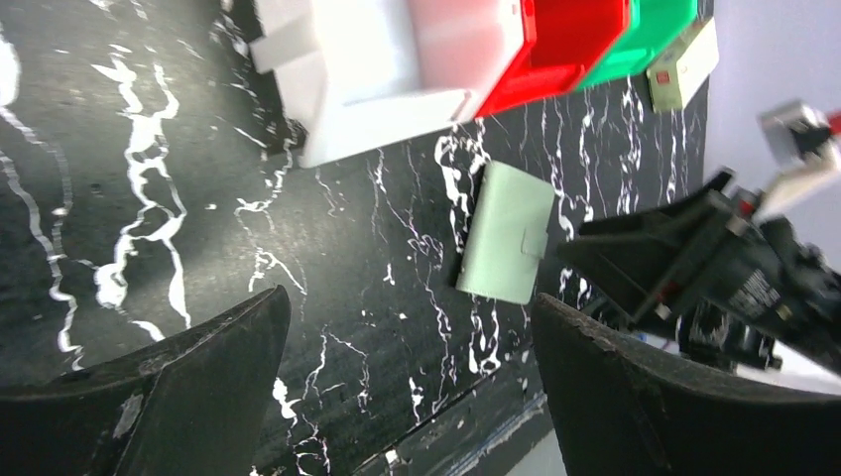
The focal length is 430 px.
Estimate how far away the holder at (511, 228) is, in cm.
34.9
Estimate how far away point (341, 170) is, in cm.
26.3
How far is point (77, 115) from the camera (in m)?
0.179
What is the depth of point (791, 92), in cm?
57.9
